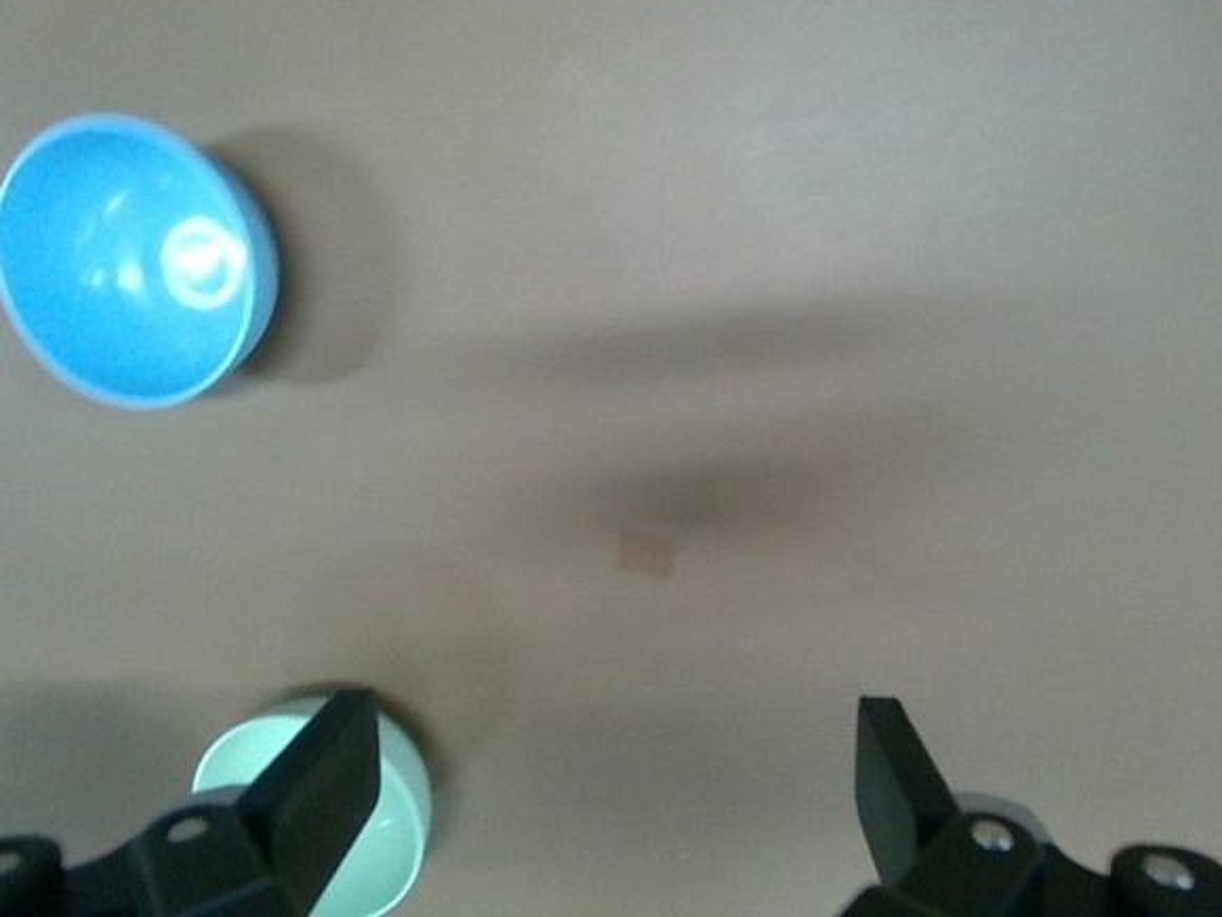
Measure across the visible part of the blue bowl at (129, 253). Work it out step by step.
Real size ≈ 13.2 cm
Edge pixels: (13, 164), (243, 361)
Apparent size = √((243 − 13)² + (361 − 164)²) = 303 px
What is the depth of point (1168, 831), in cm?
43.9
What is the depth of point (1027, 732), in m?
0.437
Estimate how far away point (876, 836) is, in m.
0.133
